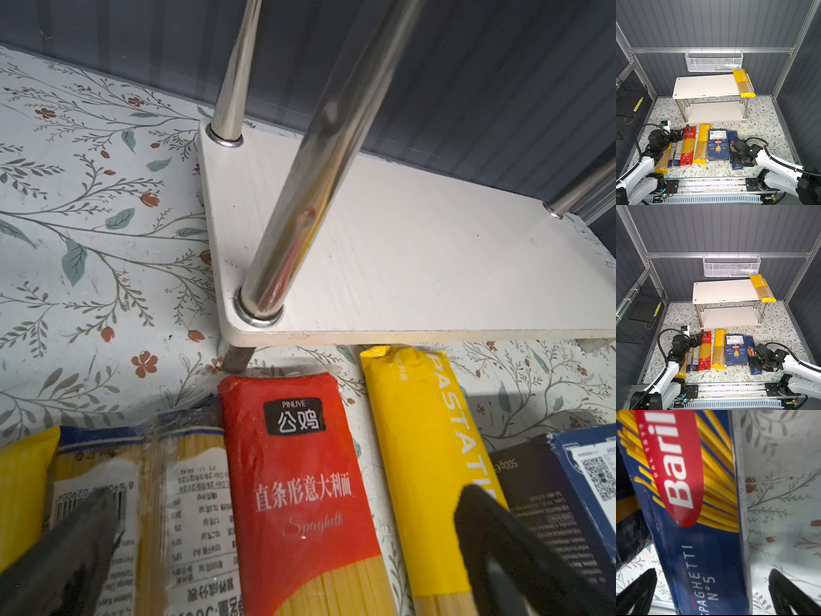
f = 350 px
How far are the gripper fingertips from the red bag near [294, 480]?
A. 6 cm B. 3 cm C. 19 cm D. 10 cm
D. 10 cm
